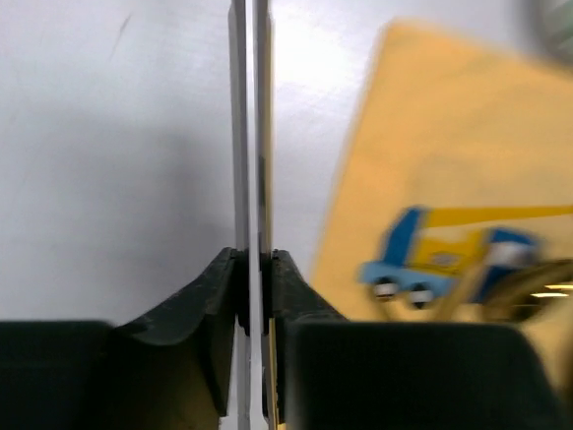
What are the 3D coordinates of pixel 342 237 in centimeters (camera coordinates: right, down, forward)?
(3.1, 1.3, 22.1)

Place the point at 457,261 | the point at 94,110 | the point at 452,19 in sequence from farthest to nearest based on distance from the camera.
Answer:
1. the point at 457,261
2. the point at 452,19
3. the point at 94,110

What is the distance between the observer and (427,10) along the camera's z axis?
0.198 metres

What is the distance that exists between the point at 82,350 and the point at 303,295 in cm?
6.8

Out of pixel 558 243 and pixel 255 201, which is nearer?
pixel 255 201

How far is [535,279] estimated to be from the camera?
0.740 feet

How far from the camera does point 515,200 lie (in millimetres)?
233

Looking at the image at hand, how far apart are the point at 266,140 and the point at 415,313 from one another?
5.56 inches

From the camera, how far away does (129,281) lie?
0.205 metres

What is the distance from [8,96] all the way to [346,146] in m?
0.166

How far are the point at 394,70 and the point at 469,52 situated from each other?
0.043 metres

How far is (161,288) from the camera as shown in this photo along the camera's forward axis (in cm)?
20.9

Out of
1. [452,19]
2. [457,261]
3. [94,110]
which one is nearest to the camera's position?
[94,110]

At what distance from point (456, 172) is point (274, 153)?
10.5 cm

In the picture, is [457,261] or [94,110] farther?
[457,261]

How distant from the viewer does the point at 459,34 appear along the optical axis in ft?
0.670

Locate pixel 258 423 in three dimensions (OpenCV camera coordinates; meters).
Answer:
(-0.017, 0.129, 0.236)

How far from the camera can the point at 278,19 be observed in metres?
0.186

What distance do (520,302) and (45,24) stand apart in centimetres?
28.9

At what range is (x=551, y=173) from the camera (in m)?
0.234

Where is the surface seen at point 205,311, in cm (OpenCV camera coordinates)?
(-1.8, 2.1, 8.5)

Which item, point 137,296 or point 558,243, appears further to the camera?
point 558,243

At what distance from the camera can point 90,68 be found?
0.176 metres
